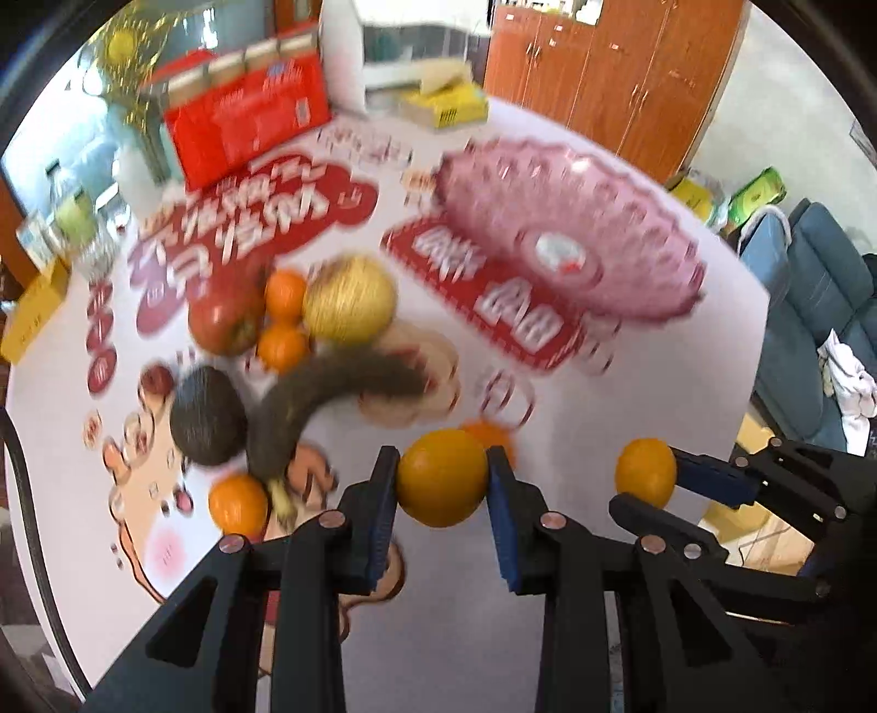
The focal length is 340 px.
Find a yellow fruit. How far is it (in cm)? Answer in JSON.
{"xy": [351, 302], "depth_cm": 20.9}
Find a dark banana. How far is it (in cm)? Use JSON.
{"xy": [318, 401], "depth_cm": 21.1}
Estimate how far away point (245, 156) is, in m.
0.376
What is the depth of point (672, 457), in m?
0.122
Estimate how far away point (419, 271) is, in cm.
29.4
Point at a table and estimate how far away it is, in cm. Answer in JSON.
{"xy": [631, 384], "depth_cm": 25.5}
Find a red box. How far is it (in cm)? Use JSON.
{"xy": [247, 121], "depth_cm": 33.6}
